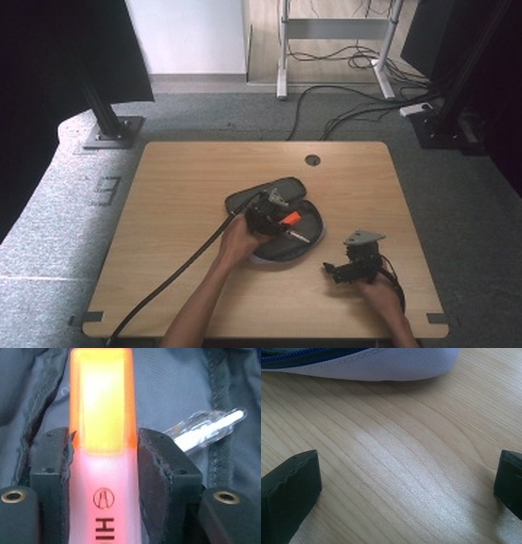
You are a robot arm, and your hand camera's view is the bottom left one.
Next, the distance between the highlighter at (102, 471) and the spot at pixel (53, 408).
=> That's roughly 7 cm.
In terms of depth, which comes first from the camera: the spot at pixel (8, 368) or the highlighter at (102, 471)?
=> The highlighter at (102, 471), by the look of it.
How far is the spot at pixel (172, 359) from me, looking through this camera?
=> The spot at pixel (172, 359) sits about 16 cm away.
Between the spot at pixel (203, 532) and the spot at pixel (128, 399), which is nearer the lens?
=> The spot at pixel (203, 532), it seems.
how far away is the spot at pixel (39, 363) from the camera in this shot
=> Roughly 16 cm from the viewpoint.
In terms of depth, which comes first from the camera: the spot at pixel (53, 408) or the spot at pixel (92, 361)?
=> The spot at pixel (92, 361), by the look of it.
